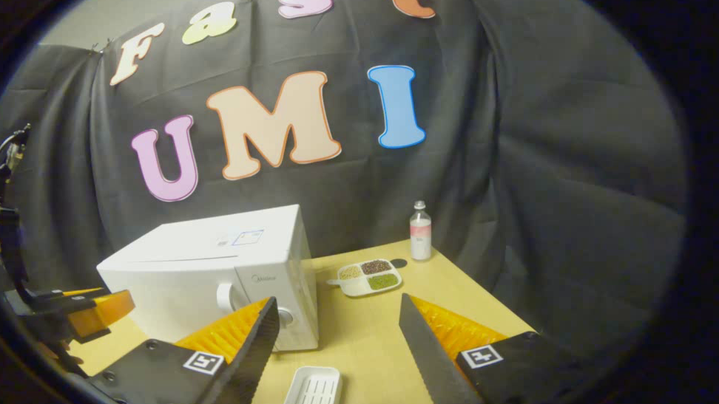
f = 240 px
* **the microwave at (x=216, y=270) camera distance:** 284 millimetres
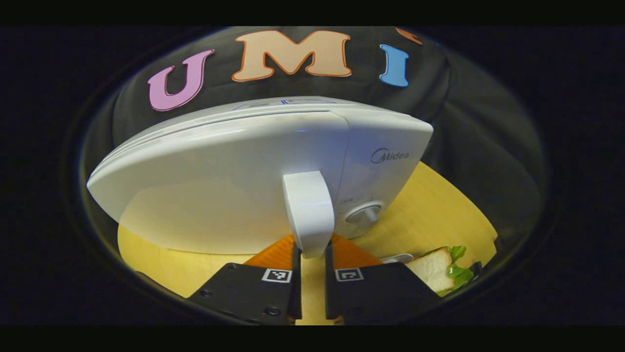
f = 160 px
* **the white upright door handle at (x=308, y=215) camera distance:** 79 millimetres
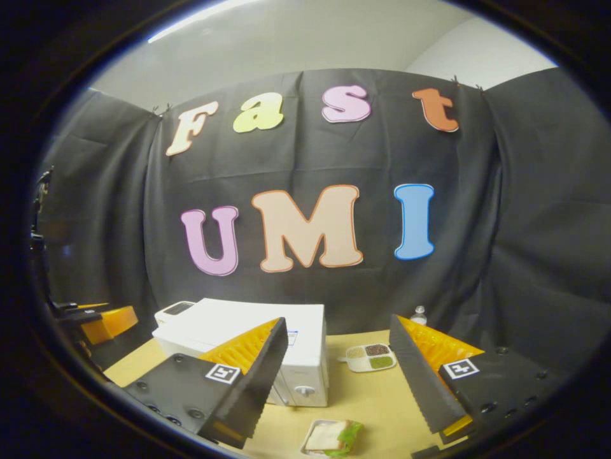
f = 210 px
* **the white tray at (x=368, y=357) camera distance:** 541 millimetres
